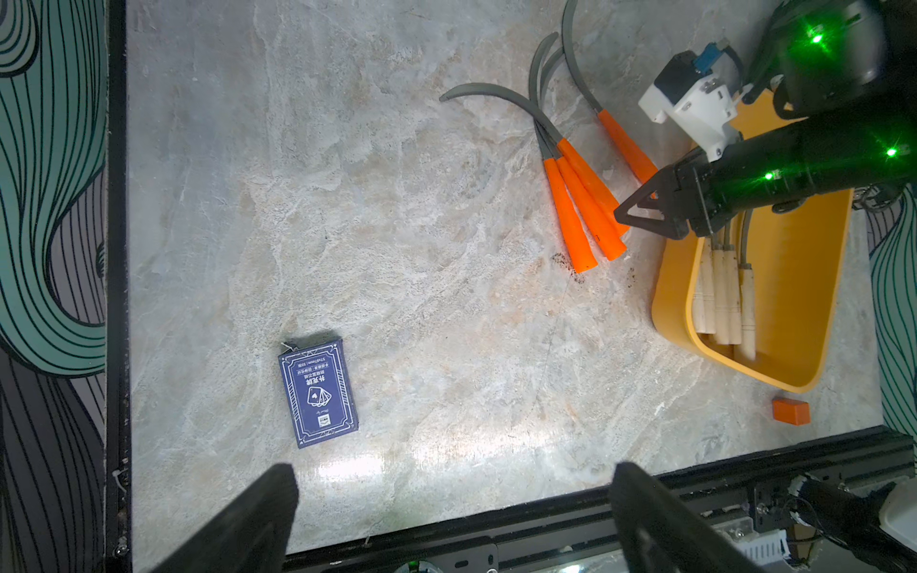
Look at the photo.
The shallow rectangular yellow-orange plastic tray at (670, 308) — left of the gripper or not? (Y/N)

N

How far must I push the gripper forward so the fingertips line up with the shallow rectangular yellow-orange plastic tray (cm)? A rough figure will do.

approximately 30 cm

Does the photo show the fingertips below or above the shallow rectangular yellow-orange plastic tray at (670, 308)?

below

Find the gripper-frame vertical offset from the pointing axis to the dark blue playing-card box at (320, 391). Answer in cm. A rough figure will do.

down by 14 cm

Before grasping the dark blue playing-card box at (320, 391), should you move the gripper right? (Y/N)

N

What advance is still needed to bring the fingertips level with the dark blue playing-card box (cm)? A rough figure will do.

approximately 19 cm

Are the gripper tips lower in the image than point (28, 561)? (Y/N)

N

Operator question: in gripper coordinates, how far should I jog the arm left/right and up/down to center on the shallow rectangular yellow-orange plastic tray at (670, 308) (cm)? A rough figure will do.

right by 28 cm; down by 12 cm

